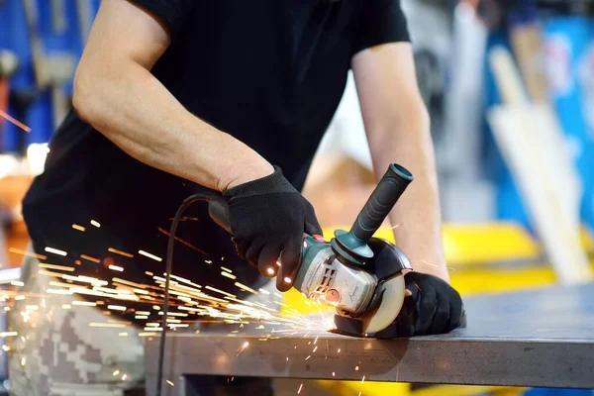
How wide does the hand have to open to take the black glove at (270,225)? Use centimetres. 10.8 cm
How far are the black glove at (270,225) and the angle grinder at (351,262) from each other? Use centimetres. 11.4 cm
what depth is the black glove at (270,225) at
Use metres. 1.410 m
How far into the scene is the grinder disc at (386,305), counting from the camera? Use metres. 1.448 m
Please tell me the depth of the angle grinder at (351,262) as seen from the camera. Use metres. 1.428 m
